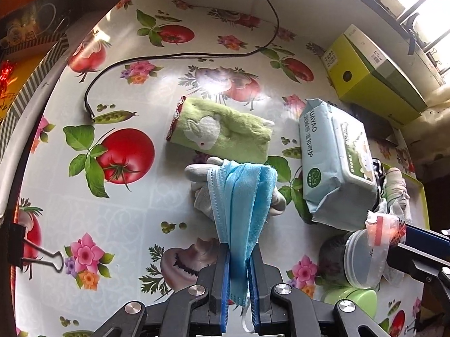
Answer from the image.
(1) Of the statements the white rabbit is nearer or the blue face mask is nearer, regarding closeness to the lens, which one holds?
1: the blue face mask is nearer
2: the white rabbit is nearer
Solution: 1
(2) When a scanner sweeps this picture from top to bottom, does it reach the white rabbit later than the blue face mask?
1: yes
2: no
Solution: 2
